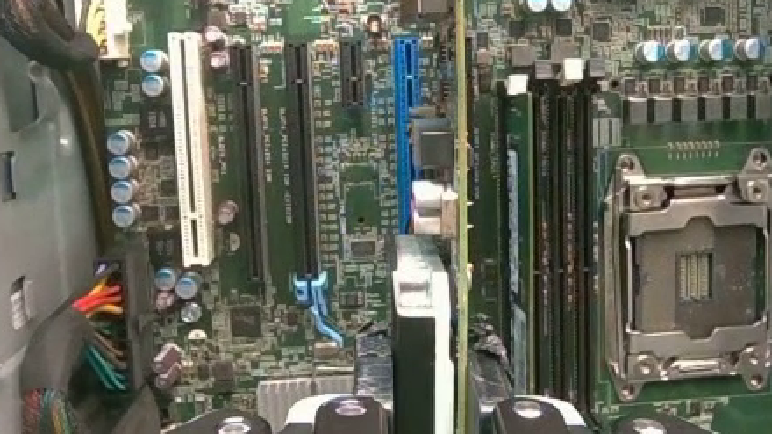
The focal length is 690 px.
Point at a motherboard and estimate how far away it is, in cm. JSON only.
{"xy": [646, 74], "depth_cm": 27.2}
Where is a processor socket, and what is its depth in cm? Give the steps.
Position in the image: (688, 241)
Edges: (690, 175), (698, 377)
Span in pixels = sqrt((698 - 690)^2 + (377 - 175)^2) = 202 px
Real span ≈ 8.3 cm
Depth = focal length * real span / span in pixels = 690 * 8.3 / 202 = 28.4 cm
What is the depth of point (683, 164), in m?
0.276
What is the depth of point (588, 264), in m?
0.274
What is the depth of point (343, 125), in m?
0.266
